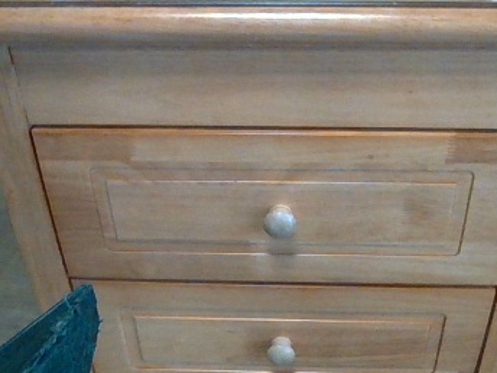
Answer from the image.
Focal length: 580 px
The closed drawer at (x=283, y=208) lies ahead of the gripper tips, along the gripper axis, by 302 millimeters.
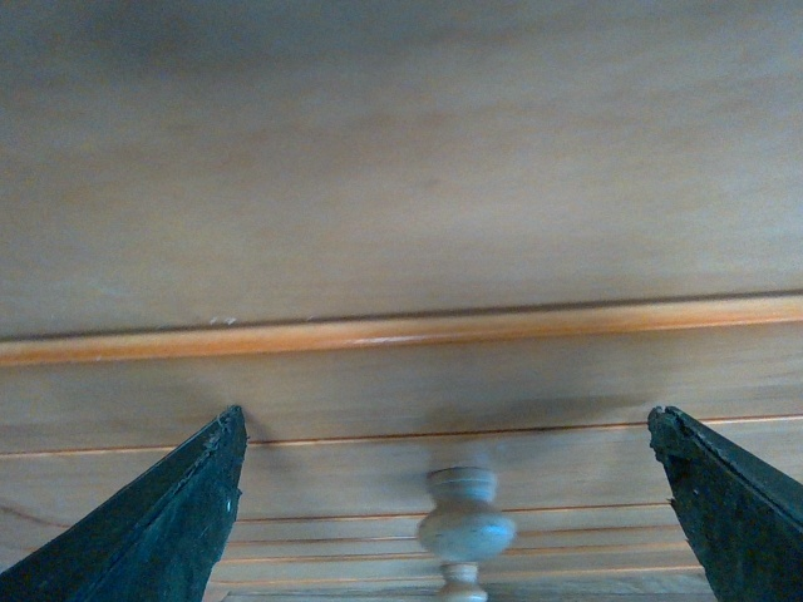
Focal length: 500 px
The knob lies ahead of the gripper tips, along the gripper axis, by 8 millimeters.
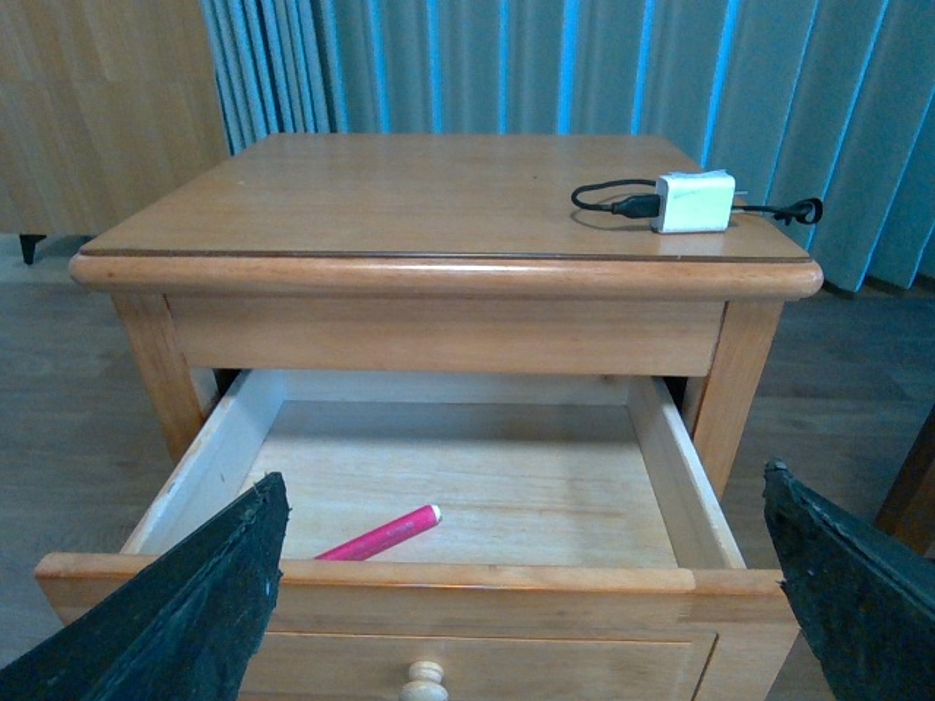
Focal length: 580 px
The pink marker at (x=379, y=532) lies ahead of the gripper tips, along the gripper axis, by 222 millimeters.
